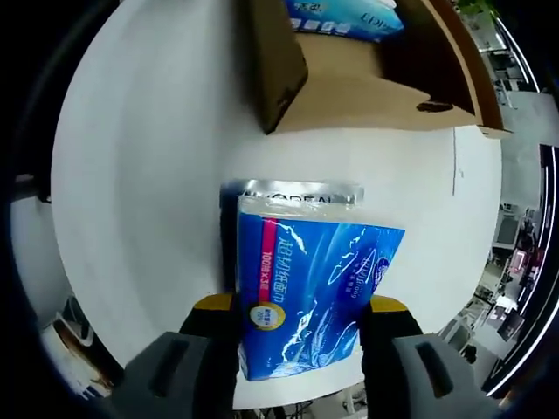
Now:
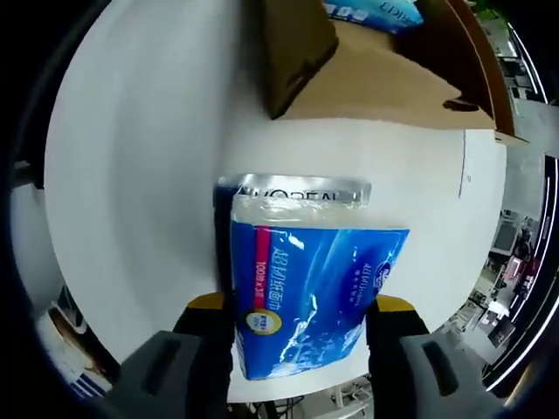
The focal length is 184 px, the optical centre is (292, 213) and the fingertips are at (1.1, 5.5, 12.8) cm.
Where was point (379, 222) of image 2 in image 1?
[376, 218]
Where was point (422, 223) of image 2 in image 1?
[417, 224]
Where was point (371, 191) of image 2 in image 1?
[364, 195]
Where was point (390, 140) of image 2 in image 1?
[380, 144]
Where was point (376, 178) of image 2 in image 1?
[369, 182]
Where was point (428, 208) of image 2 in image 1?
[422, 208]
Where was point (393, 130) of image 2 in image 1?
[381, 135]
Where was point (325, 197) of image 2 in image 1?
[321, 200]
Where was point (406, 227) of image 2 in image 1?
[401, 227]
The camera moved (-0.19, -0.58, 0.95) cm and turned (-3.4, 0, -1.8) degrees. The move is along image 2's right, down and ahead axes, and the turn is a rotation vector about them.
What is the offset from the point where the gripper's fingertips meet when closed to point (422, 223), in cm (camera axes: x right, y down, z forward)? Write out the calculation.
In image 1: (417, 224)
Lens distortion: too large to triangulate
Depth ~ 18.0 cm
Right of the camera ~ 15.5 cm
Down from the camera ~ 1.3 cm
Offset = (right, down, depth) - fingertips = (15.5, 1.3, 18.0) - (1.1, 5.5, 12.8) = (14.4, -4.2, 5.2) cm
Would closing now pinch that exact spot? no
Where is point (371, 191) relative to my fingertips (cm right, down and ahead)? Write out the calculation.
In image 1: (364, 195)
Lens distortion: small
Corrected for the turn = (364, 195) rotated by (3.4, 0, 1.8) degrees = (365, 186)
Disparity in x = 365 - 371 = -6 px, too small to triangulate
Depth ~ 14.6 cm
Right of the camera ~ 6.7 cm
Down from the camera ~ -1.8 cm
Offset = (right, down, depth) - fingertips = (6.7, -1.8, 14.6) - (1.1, 5.5, 12.8) = (5.6, -7.3, 1.8) cm
Would closing now pinch that exact spot? no
